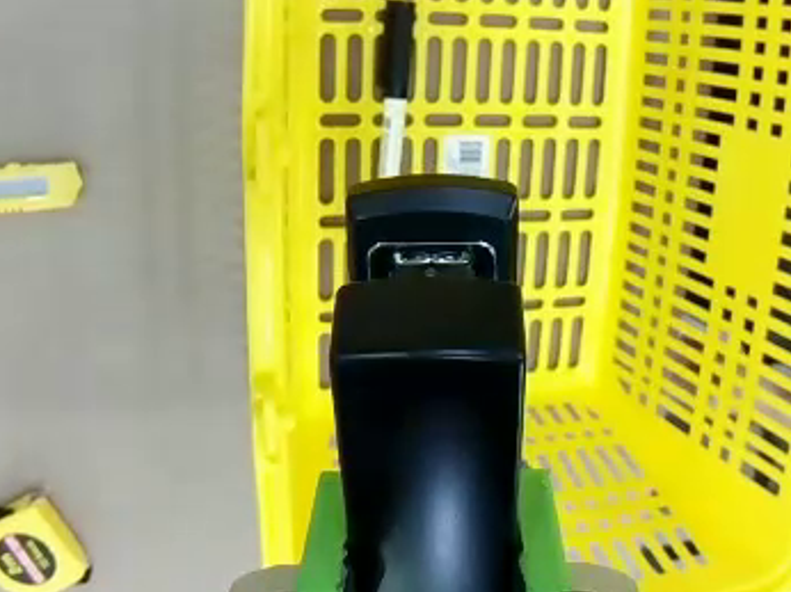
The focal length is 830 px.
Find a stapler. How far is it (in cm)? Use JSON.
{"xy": [426, 458], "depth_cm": 11.1}
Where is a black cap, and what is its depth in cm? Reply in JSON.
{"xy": [396, 78], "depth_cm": 40.7}
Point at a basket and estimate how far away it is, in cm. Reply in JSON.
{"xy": [282, 158], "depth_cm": 23.6}
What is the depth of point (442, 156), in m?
0.436
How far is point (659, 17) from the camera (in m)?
0.426
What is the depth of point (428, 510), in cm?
11.5
